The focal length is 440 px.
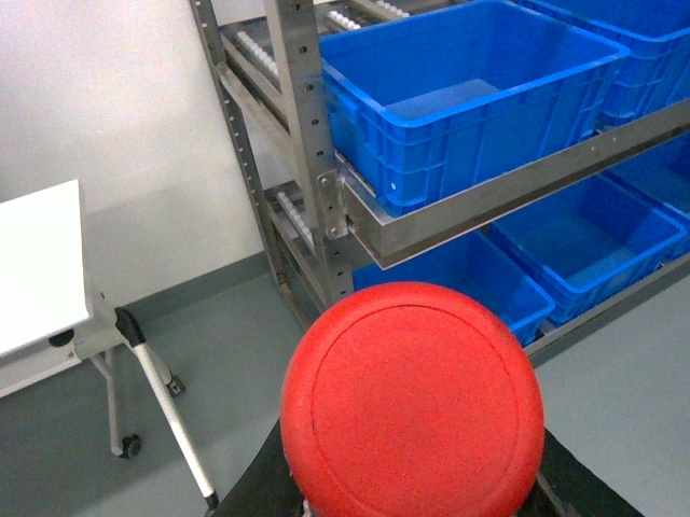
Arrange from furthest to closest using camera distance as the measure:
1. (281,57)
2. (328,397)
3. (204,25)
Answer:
1. (204,25)
2. (281,57)
3. (328,397)

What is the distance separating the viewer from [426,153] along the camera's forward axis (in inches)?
22.45

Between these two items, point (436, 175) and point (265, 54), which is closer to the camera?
point (436, 175)

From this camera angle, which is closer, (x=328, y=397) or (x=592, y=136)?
(x=328, y=397)

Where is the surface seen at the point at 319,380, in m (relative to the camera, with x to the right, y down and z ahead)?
(-0.005, 0.016, 0.062)

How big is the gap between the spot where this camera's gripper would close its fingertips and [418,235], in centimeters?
57.5

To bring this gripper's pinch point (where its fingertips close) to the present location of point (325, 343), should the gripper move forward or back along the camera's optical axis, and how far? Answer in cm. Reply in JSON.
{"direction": "back", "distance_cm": 3.4}

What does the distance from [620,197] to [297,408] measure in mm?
1436

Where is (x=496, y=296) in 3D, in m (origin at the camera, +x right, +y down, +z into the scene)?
(0.369, 0.080, 1.162)

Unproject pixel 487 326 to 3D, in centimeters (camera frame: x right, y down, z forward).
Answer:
(2.1, 1.0, 7.1)

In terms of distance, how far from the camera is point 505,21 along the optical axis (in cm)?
82.5

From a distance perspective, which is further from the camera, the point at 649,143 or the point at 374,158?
the point at 649,143

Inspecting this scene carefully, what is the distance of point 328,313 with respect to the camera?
70 mm

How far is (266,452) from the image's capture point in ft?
0.23

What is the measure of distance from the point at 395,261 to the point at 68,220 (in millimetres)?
616

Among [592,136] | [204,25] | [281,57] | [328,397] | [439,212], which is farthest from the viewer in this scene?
[204,25]

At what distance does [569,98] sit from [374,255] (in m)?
0.38

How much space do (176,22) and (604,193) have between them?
1.30 m

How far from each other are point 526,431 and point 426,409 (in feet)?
0.05

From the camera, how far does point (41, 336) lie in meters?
0.60

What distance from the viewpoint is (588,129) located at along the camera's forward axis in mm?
732

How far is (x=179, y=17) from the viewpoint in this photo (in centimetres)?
114.1

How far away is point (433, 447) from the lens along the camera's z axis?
6.8 centimetres

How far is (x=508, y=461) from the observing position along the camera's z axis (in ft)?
0.20

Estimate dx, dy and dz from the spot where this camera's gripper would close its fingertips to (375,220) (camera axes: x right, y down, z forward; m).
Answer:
(0.017, -0.090, 0.529)

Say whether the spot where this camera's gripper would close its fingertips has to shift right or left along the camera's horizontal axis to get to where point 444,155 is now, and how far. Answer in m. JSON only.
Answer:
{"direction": "right", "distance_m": 0.108}

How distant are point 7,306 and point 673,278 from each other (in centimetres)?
180.4
